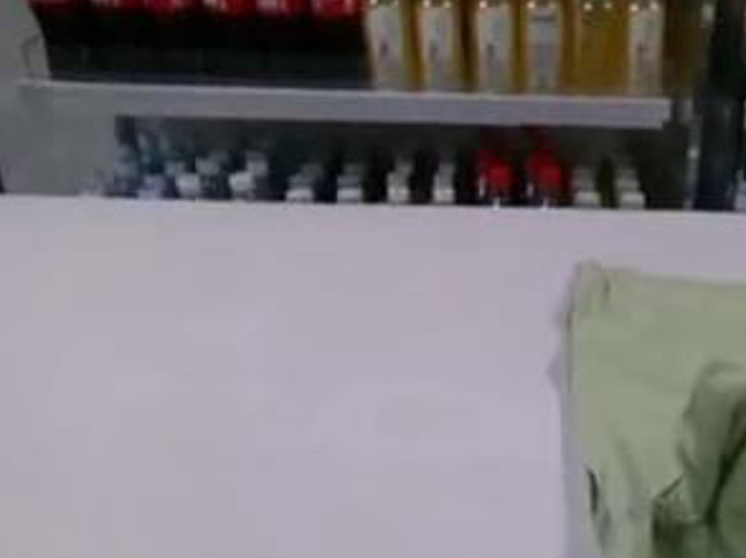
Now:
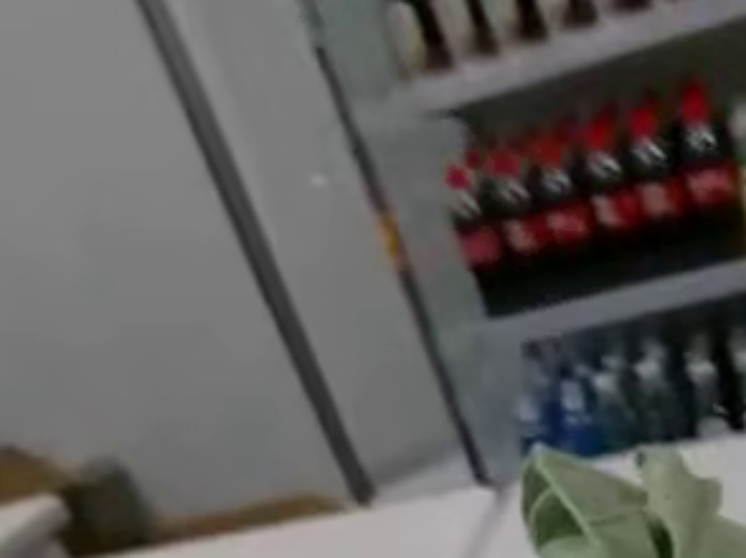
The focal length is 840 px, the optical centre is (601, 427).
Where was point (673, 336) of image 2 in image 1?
[280, 157]
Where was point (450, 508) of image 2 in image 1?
out of view
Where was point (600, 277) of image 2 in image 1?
[195, 65]
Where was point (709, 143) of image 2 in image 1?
out of view
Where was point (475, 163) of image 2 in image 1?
out of view
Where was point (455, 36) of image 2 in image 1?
out of view
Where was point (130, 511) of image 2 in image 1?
out of view
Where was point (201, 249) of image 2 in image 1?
out of view
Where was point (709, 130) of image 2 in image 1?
out of view
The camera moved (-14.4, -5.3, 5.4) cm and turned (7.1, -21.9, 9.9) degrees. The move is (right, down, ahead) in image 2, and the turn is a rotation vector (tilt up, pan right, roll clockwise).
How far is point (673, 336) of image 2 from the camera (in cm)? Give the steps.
Match in image 1: (280, 157)
Lens distortion: small
Corrected for the turn = (280, 157) rotated by (-7.1, 21.9, -9.9) degrees = (590, 310)
Shift in x = 590 - 673 = -83 px
Pixels from centre = 590 - 601 = -11 px
Depth = (focal length * move right - pixels from centre * move ahead) / shift = (840 * (-14.4) - (-11) * 5.4) / (-83) = (-12096 - (-59.4)) / (-83) = -12036.6 / (-83) = 145.0 cm
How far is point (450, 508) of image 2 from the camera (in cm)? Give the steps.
Match in image 1: out of view, so can't triangulate
Depth by eye ≈ 59.5 cm
